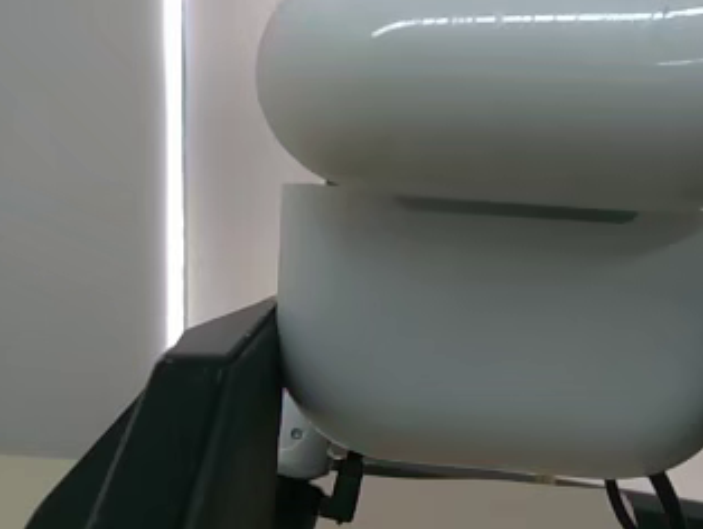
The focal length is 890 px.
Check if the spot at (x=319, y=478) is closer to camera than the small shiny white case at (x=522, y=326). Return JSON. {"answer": false}
